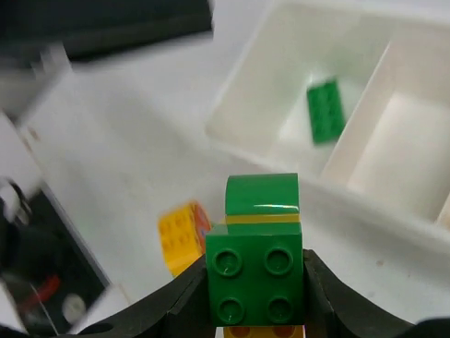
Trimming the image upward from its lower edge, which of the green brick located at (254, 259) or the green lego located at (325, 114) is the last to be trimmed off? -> The green lego
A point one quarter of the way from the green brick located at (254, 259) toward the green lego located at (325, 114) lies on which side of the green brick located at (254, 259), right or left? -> Right
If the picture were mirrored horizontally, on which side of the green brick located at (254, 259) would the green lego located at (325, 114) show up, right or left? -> Left
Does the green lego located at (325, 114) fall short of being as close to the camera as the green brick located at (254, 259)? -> Yes
